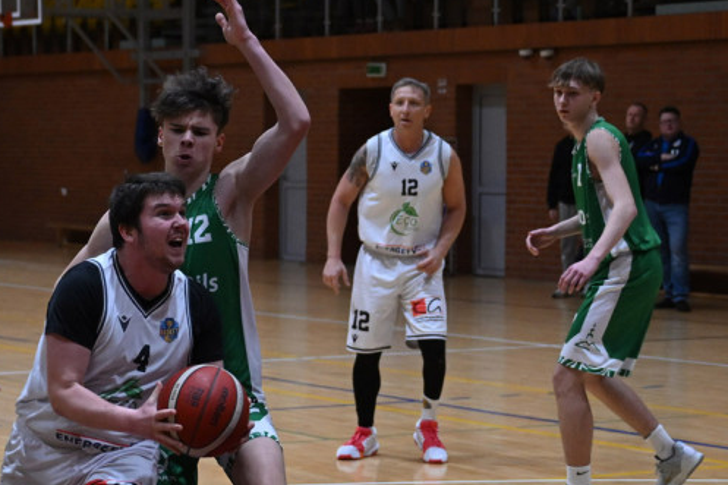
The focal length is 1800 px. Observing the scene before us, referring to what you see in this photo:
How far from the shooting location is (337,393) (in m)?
11.4

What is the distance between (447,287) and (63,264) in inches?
242

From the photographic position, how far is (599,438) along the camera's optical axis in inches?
386

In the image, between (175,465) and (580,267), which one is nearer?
(175,465)

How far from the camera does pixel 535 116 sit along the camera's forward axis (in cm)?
2095

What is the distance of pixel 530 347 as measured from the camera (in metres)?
14.1

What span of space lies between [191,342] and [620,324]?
10.8ft

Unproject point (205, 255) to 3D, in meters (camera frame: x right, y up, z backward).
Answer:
(-0.44, -0.04, -5.06)

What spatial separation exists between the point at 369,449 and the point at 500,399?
7.67ft

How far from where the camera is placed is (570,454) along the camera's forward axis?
741cm

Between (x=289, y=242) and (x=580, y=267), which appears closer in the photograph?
(x=580, y=267)

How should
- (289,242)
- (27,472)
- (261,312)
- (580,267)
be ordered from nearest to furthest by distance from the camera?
(27,472) < (580,267) < (261,312) < (289,242)

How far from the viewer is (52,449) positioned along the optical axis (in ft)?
15.2

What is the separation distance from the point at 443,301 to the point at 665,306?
30.0ft

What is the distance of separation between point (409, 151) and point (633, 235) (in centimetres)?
180

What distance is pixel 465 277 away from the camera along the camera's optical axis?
2187 cm

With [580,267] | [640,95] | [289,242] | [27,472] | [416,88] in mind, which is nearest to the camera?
[27,472]

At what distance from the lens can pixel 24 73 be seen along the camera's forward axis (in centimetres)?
2903

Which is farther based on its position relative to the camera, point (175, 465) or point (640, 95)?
point (640, 95)

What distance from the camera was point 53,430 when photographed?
15.1ft

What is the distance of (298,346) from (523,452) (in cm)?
489

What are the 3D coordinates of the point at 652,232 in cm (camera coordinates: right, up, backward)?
(126, 4, -795)

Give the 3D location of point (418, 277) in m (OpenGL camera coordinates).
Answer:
(0.28, -0.18, -9.22)
